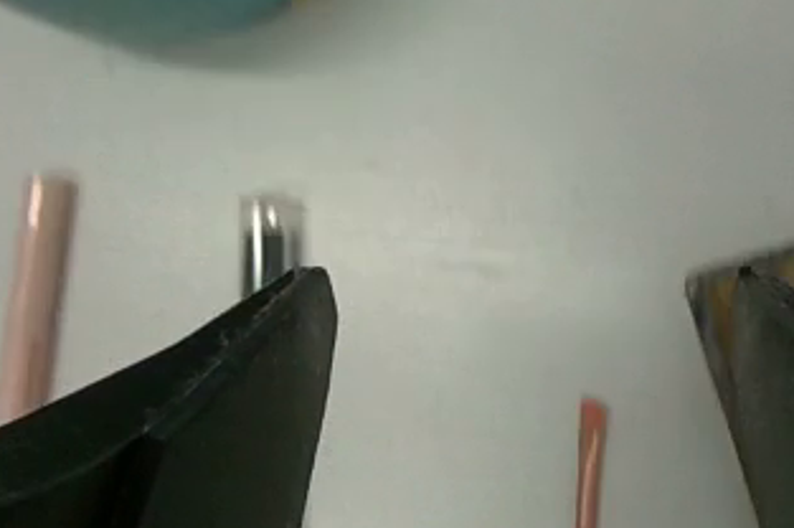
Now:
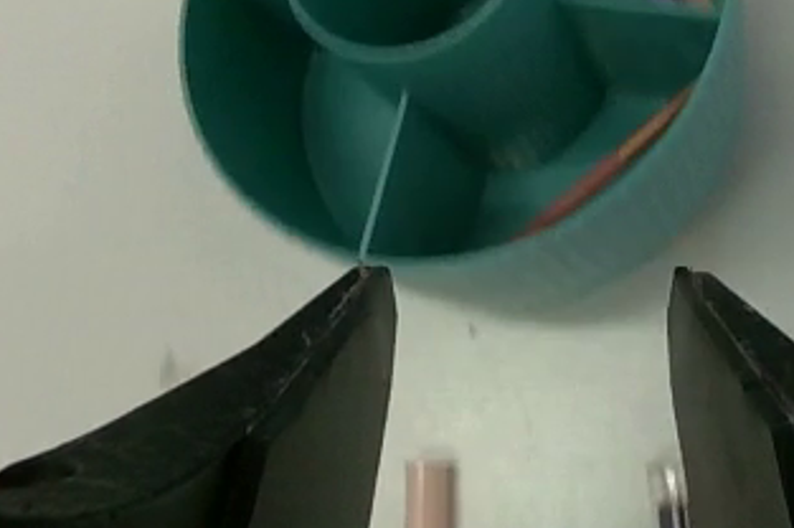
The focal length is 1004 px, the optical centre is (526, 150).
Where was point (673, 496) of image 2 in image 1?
[265, 229]
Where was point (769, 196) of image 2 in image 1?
out of view
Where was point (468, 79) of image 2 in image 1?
out of view
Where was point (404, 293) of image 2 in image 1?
[45, 23]
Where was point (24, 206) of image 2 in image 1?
out of view
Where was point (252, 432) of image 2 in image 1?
on the gripper
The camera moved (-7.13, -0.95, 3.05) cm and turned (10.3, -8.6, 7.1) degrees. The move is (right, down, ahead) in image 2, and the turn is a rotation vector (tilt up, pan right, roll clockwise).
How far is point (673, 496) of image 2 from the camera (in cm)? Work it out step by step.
In image 1: (265, 229)
Lens distortion: small
With the camera's turn undone = (265, 229) rotated by (-10.3, 8.6, -7.1) degrees = (438, 433)
Disparity in x = 438 − 673 = -235 px
Pixels from centre = 438 − 526 = -88 px
Depth = (focal length × move right − pixels from centre × move ahead) / disparity = (1004 × (-7.13) − (-88) × 3.05) / (-235) = (-7158.52 − (-268.4)) / (-235) = -6890.12 / (-235) = 29.3 cm
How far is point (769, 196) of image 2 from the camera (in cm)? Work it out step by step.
In image 1: out of view, so can't triangulate
Depth by eye ≈ 30.7 cm
